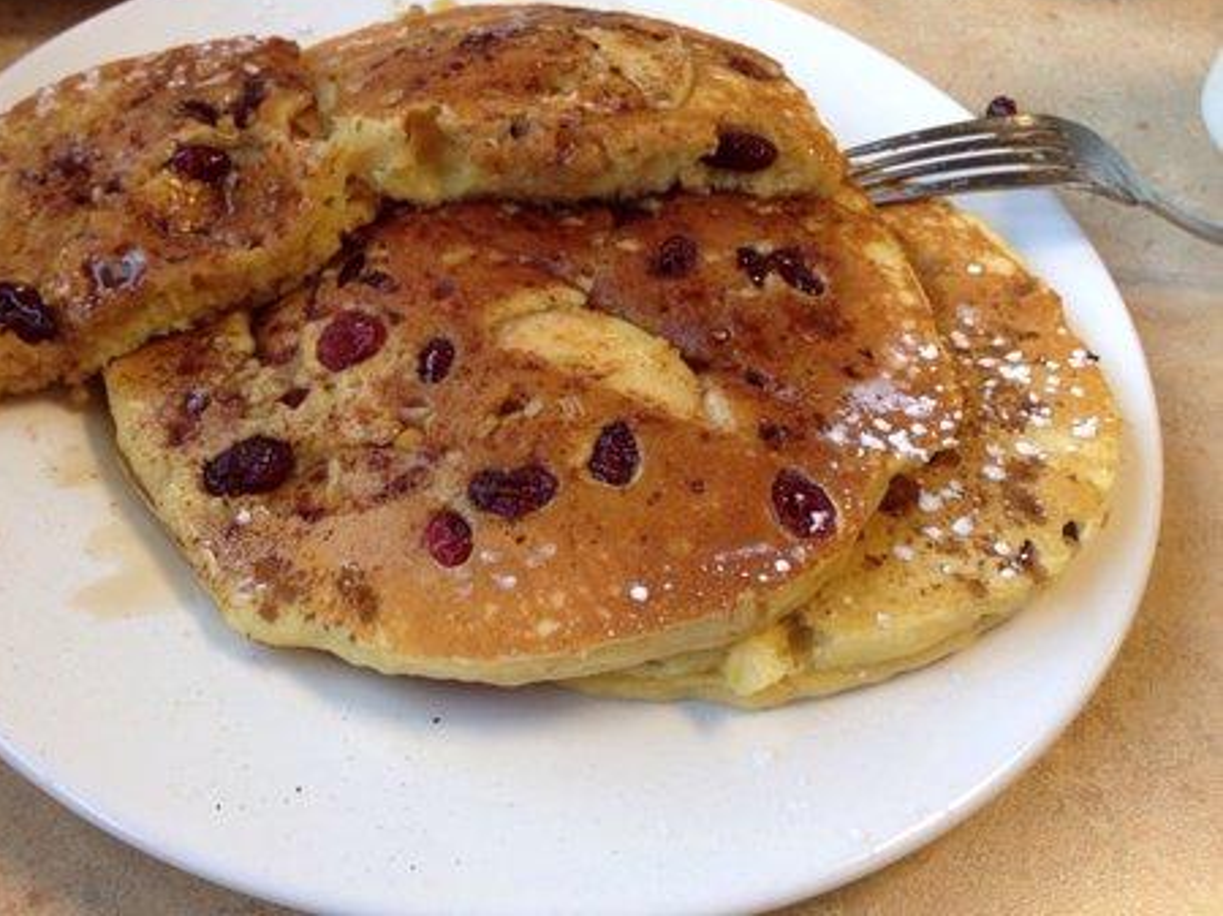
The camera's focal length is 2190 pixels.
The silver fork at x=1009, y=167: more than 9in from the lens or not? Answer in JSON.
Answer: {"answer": true}
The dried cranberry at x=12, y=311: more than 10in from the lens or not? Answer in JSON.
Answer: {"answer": true}
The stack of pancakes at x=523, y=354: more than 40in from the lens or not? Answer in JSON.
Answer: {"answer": false}
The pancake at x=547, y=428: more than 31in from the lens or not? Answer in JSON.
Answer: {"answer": false}
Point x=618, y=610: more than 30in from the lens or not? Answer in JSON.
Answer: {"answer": false}
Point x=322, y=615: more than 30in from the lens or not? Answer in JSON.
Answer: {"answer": false}
